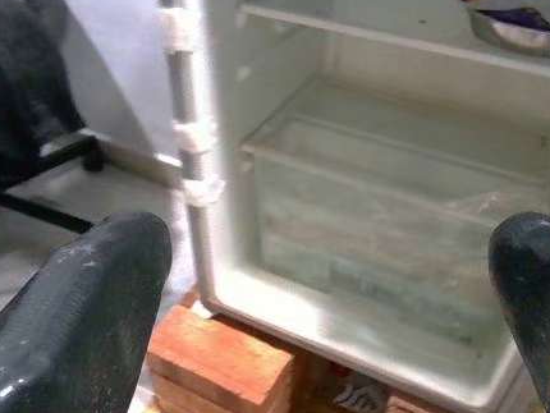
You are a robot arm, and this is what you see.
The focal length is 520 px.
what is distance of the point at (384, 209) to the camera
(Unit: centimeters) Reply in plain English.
Depth: 62.5cm.
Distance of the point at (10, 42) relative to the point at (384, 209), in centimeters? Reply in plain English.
That's roughly 65.5cm.
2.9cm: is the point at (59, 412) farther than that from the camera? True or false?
True.
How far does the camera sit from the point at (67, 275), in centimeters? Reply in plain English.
7.0cm from the camera.
